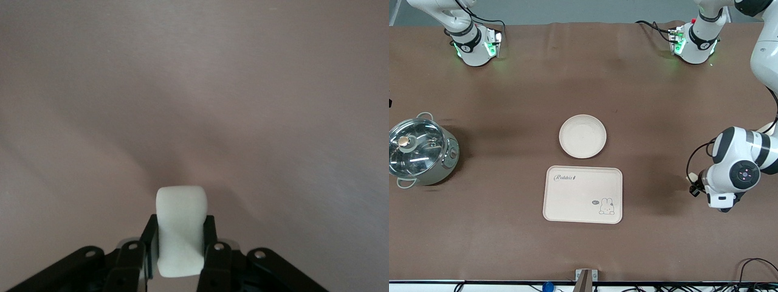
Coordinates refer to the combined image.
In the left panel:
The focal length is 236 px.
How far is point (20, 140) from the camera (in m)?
0.249
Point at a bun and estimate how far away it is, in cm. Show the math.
Pixel: (180, 230)
Edges: (181, 186), (181, 276)
Size in pixels = 276 - 186 = 90 px
True size ≈ 5.4 cm
Depth = focal length · true size / size in pixels = 236 · 5.4 / 90 = 14.2 cm
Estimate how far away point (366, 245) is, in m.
0.205
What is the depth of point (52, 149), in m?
0.244
